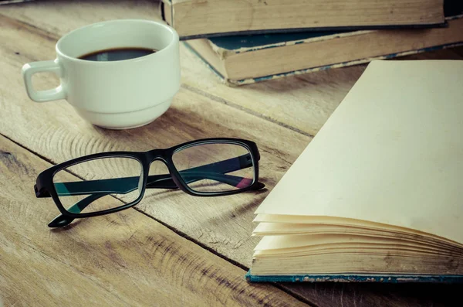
Query: Distance from camera: which is greater, the eyeglasses or point (324, 0)?
Result: point (324, 0)
Query: Depth to the white coffee cup, please.
Result: 53.1 cm
Query: Need depth of point (36, 239) from the camera.
Result: 47.0 cm
Query: i need the depth for the black eyeglass frame
Result: 50.6 cm
Query: In this picture, how far from the camera is point (183, 159)?
Result: 53.0 cm
Query: Find the depth of point (179, 230).
Result: 47.8 cm
